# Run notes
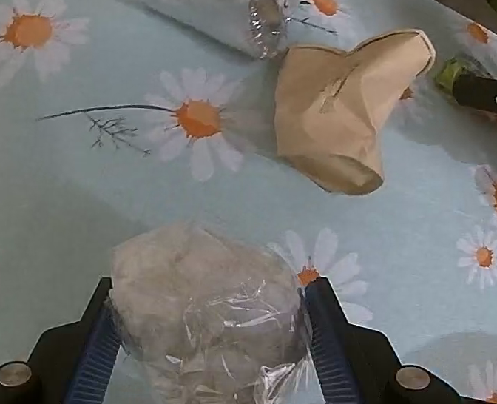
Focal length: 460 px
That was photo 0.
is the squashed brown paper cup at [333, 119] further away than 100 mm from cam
yes
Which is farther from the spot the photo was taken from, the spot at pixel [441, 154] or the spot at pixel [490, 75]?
the spot at pixel [490, 75]
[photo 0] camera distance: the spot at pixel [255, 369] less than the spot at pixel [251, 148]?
yes
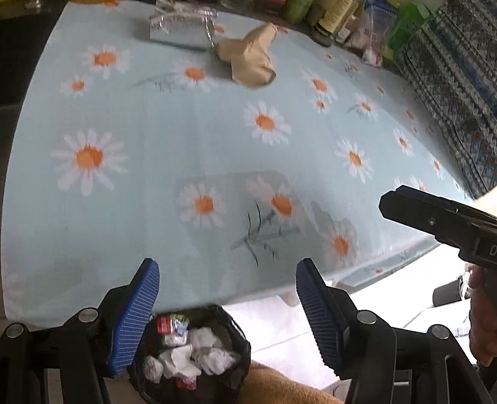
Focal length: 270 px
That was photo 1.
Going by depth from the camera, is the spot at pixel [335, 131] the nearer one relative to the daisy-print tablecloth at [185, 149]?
no
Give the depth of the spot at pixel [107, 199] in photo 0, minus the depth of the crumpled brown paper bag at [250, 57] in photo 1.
-67 mm
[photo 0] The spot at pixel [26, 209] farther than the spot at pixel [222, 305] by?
around 87 mm
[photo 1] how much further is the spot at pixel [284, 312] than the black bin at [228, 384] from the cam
around 678 mm
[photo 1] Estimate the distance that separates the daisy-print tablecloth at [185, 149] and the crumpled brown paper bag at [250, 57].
around 127 mm
